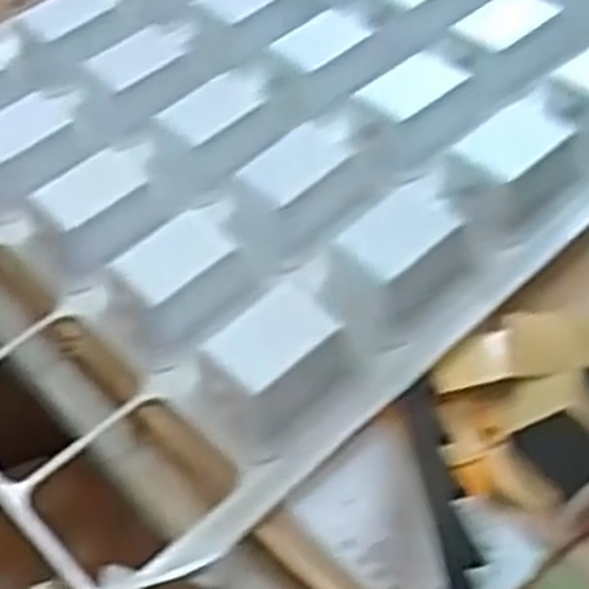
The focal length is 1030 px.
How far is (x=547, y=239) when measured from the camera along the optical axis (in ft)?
1.699

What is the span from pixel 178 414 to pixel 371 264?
4.38 inches

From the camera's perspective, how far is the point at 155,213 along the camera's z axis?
52.8cm

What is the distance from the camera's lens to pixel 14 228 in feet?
1.780

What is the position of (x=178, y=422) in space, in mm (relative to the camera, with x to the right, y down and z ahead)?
(-52, 58, 465)

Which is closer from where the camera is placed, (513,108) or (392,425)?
(392,425)

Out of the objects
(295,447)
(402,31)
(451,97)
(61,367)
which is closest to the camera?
(295,447)

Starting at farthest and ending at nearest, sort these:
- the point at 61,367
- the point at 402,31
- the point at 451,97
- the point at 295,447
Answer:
1. the point at 402,31
2. the point at 451,97
3. the point at 61,367
4. the point at 295,447

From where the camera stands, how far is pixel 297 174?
54.3cm

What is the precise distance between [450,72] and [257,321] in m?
0.210

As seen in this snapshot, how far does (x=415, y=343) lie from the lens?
48.1cm

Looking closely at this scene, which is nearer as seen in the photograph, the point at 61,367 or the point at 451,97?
the point at 61,367

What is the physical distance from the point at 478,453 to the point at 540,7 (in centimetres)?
28.4

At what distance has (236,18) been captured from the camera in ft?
2.042

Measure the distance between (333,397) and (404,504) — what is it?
0.057 meters

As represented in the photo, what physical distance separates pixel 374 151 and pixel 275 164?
0.181 ft

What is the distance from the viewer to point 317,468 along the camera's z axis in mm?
447

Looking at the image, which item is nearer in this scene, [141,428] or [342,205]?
[141,428]

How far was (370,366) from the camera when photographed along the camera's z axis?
1.557 feet

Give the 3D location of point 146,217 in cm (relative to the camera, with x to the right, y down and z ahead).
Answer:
(-7.6, -4.0, 52.5)

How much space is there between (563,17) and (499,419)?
26.4cm

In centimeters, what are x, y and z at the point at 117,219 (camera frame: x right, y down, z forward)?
(-8.9, -3.7, 51.3)

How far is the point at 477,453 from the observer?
44.6 centimetres
